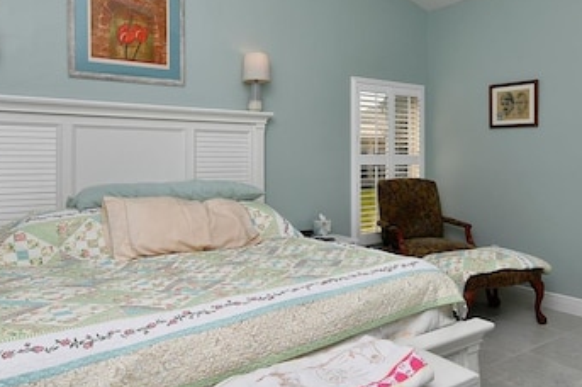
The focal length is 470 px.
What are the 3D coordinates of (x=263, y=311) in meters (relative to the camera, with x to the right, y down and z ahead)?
(-0.08, 0.38, 1.60)

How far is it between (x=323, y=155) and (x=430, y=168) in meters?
1.35

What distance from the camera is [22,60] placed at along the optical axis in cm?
307

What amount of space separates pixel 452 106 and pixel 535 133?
0.96 meters

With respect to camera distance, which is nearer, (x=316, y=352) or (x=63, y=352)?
(x=63, y=352)

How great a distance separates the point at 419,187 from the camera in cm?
429

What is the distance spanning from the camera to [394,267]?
6.74ft

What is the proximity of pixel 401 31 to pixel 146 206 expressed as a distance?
310 centimetres

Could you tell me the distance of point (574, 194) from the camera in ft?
11.7

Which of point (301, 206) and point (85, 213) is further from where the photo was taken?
point (301, 206)

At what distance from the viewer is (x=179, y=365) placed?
1421 mm

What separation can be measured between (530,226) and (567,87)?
122 cm

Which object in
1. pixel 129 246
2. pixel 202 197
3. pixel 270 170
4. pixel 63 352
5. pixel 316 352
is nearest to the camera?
pixel 63 352

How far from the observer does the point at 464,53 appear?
14.3ft

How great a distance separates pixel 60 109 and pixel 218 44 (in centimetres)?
117

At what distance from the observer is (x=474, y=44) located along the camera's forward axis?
425 centimetres

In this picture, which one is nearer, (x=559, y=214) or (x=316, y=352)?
(x=316, y=352)

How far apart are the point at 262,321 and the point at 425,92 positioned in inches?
150

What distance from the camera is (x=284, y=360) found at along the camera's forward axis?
1.60 m

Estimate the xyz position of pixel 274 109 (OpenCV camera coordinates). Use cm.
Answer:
(-12, -70, 389)

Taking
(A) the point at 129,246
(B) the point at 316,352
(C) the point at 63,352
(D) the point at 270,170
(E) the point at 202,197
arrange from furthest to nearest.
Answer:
1. (D) the point at 270,170
2. (E) the point at 202,197
3. (A) the point at 129,246
4. (B) the point at 316,352
5. (C) the point at 63,352

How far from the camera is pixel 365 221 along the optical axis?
4.38 metres

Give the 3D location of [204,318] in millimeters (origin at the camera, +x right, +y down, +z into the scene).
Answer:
(-254, 378, 1542)
